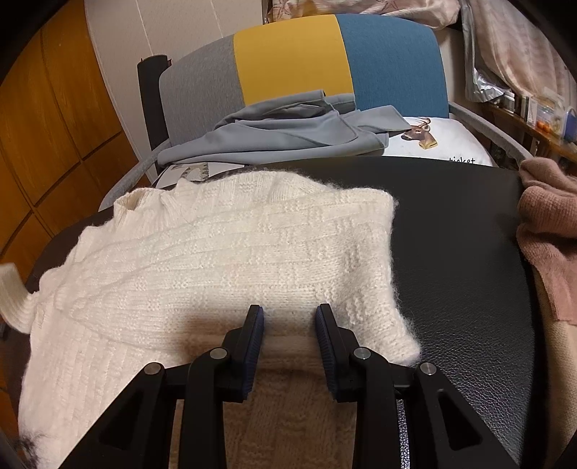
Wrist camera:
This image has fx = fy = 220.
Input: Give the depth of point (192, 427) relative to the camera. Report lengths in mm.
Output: 43 mm
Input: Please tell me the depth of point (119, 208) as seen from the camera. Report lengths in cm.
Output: 23.6 cm
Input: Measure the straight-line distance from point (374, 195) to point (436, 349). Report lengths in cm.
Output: 12.3 cm
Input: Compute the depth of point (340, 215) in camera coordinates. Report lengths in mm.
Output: 161 mm
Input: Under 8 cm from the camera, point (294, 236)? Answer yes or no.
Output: no
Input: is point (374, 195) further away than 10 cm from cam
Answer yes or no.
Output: yes
